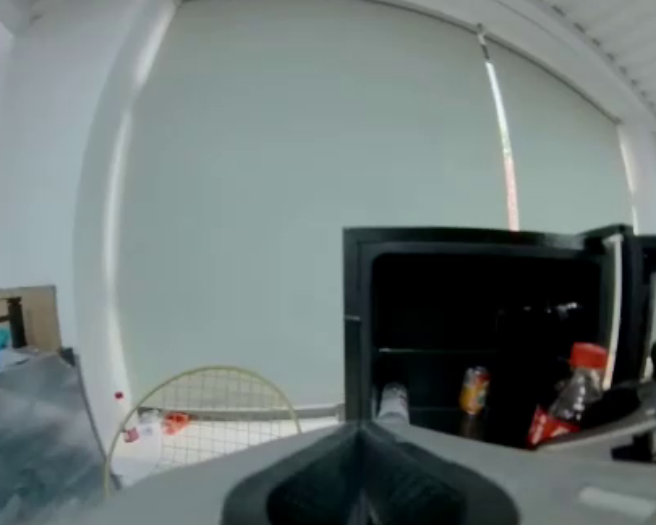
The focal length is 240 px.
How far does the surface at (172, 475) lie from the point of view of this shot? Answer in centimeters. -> That's 5.2 cm.
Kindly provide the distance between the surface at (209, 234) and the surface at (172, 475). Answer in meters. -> Roughly 0.942 m.
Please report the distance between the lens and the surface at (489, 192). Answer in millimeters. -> Close to 1024 mm.
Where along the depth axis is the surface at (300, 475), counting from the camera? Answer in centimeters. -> Around 6.0 cm.
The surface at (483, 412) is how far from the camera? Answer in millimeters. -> The camera is 457 mm from the surface at (483, 412).
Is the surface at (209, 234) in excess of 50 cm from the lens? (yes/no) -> Yes
